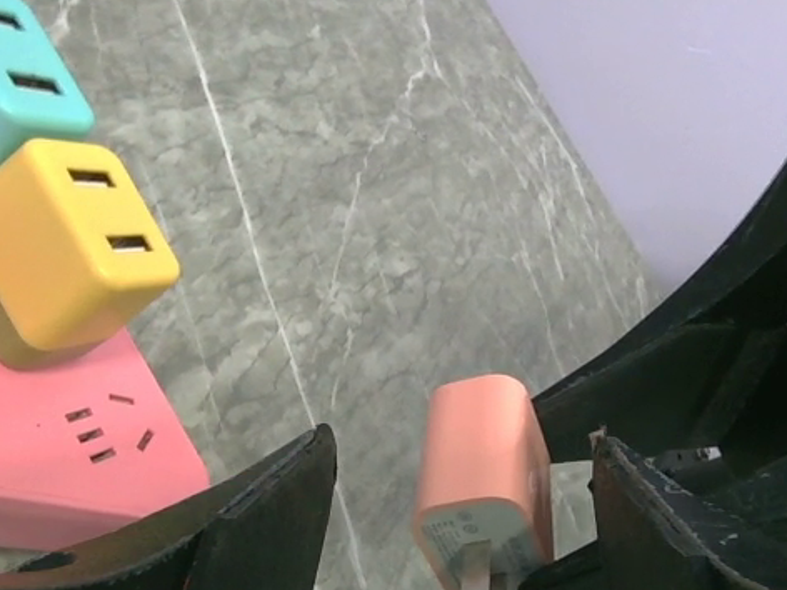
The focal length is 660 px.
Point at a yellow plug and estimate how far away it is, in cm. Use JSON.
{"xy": [65, 255], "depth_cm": 14.6}
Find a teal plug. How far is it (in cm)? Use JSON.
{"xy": [17, 90], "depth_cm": 14.7}
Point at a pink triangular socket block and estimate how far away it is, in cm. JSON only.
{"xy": [77, 447], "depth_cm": 16.9}
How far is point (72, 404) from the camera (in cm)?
17.3
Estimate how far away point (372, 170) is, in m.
0.38
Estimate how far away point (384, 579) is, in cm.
27.1
